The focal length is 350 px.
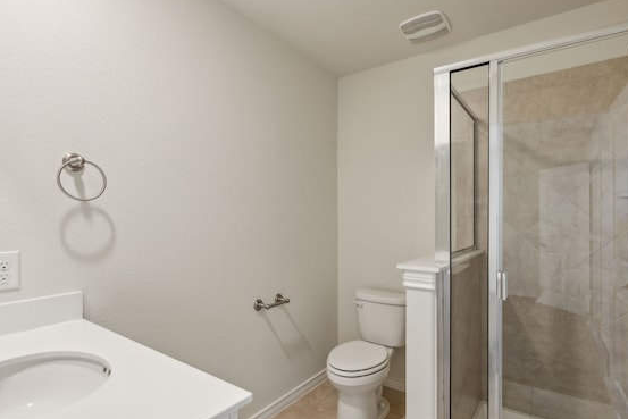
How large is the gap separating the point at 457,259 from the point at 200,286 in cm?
125

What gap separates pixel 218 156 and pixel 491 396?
1.75 metres

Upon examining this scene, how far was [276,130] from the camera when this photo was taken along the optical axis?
220 cm

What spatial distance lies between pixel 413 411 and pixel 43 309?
59.2 inches

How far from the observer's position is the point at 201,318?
1731 millimetres

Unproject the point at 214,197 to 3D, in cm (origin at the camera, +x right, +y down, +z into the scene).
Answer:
(-52, -6, 181)

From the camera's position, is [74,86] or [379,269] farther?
[379,269]

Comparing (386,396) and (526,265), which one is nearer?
(526,265)

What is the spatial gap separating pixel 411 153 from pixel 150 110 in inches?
65.9

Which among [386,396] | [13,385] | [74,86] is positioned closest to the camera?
[13,385]

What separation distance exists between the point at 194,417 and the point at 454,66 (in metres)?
1.61

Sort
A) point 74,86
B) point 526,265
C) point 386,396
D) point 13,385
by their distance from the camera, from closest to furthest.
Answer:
point 13,385
point 74,86
point 526,265
point 386,396

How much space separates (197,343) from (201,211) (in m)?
0.66

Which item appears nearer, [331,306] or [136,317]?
[136,317]

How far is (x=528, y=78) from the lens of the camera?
1.52 metres

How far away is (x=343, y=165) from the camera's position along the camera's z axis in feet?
9.02

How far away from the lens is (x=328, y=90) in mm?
2696

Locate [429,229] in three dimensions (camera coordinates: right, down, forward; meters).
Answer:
(0.79, 0.14, 2.34)

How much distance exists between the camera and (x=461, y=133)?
1596 mm

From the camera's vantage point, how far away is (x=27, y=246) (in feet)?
3.89

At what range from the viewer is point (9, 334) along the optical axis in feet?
3.59

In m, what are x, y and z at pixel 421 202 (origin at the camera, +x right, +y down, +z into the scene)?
(0.75, -0.04, 2.39)

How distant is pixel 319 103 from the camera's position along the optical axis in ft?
8.48
